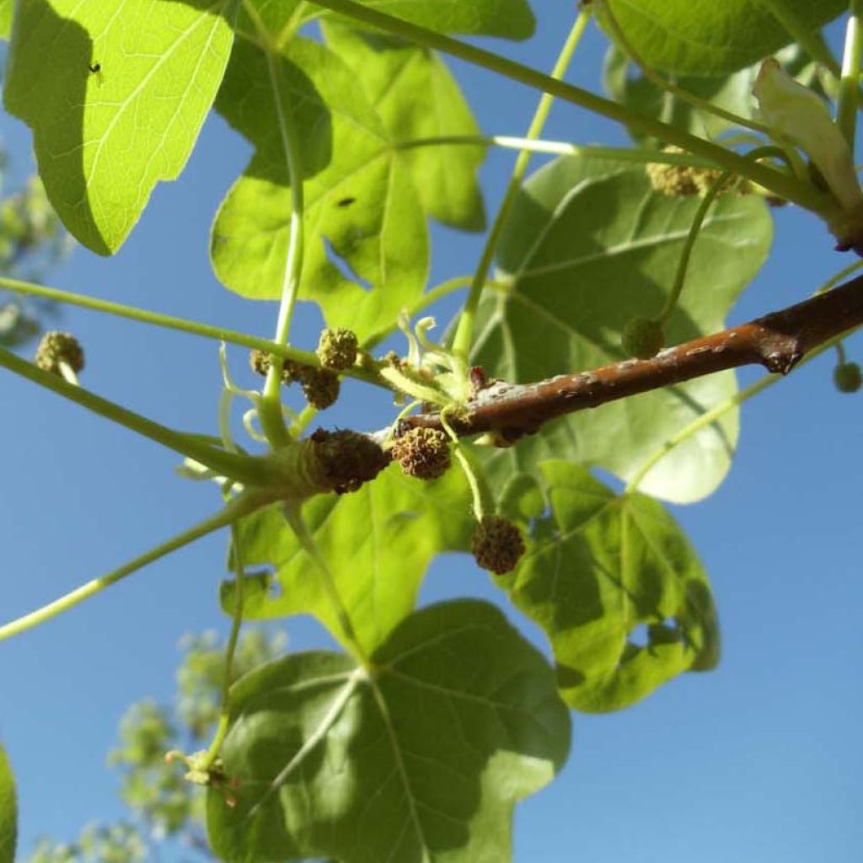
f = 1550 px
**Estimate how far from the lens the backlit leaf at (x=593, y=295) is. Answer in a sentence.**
The backlit leaf at (x=593, y=295) is at a depth of 0.243 meters.

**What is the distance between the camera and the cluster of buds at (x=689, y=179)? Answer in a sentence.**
The camera's distance to the cluster of buds at (x=689, y=179) comes out to 0.211 meters.

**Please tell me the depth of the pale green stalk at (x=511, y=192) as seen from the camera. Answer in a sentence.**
The pale green stalk at (x=511, y=192) is at a depth of 0.214 meters.

